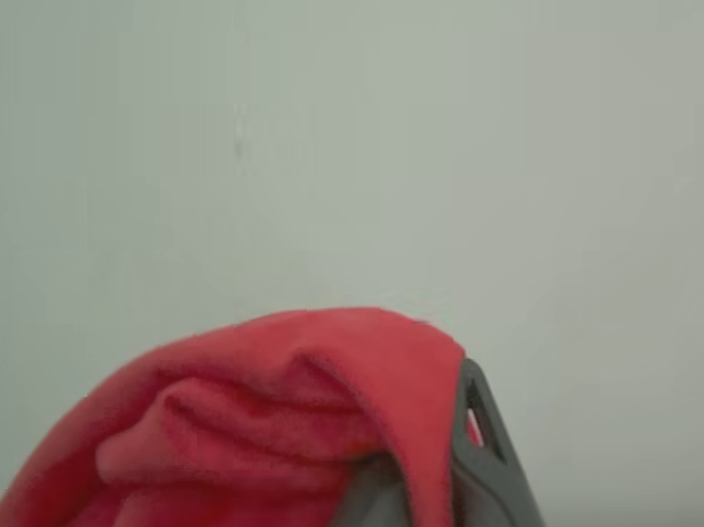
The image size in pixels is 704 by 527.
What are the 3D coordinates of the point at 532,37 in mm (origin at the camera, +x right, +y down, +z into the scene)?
(149, -188, 469)

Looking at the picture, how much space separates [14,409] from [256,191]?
0.276 m

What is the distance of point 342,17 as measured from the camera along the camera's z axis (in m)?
0.461

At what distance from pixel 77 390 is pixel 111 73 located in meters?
0.255

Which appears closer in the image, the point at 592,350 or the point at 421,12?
the point at 421,12

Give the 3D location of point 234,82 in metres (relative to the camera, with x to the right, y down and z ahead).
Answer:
(-0.087, -0.136, 0.466)

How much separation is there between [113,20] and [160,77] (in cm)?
4.7

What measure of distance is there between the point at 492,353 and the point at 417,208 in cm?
15.8

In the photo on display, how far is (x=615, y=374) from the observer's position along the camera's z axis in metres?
0.537

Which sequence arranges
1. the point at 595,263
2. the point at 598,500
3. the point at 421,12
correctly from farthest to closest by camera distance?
1. the point at 598,500
2. the point at 595,263
3. the point at 421,12

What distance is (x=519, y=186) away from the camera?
0.493 m

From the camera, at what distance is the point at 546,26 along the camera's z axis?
0.468m

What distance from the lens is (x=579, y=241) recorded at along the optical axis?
0.506 metres

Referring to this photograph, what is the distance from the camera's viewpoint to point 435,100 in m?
0.476

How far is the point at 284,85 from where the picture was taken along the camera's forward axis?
1.536 feet

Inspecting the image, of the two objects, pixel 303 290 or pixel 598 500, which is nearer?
pixel 303 290

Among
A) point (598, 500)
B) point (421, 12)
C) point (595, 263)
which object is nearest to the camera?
point (421, 12)

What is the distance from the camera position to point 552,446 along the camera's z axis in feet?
1.805

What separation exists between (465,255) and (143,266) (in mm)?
268

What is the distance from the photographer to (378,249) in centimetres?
49.7

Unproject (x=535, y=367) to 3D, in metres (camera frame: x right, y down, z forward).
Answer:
(0.180, 0.102, 0.529)

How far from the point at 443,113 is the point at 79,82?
27.2 cm

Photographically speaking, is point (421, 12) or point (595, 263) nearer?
point (421, 12)
